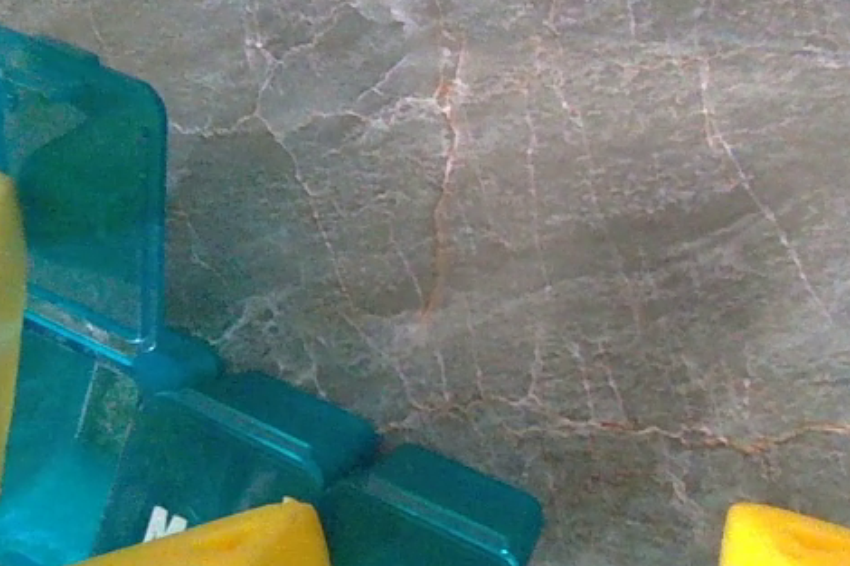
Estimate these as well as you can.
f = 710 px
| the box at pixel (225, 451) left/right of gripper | left |
